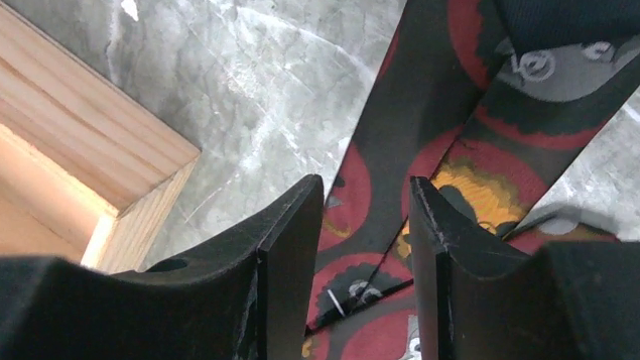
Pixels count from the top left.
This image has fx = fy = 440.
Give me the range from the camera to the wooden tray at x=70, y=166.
15.4 cm

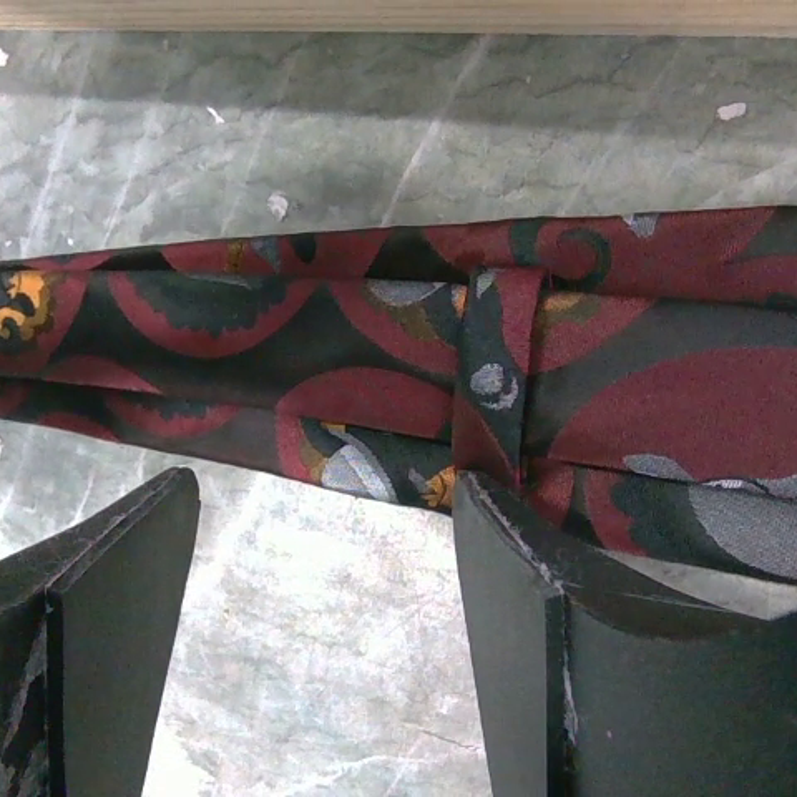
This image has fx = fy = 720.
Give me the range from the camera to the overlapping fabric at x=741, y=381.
12.8 cm

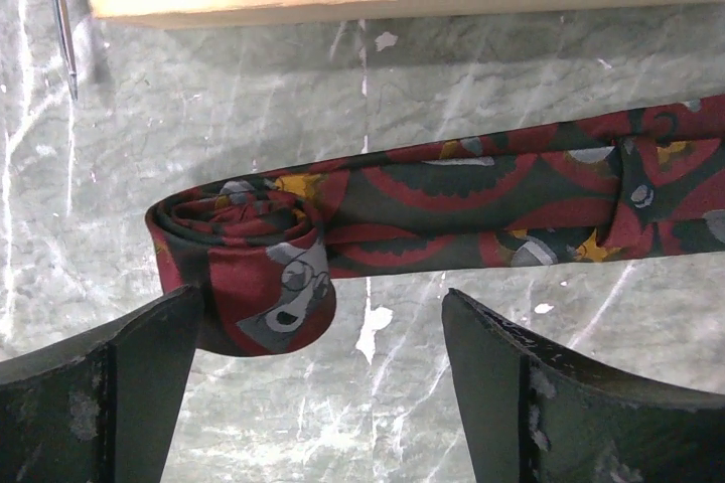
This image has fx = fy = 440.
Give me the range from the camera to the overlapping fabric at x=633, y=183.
16.5 cm

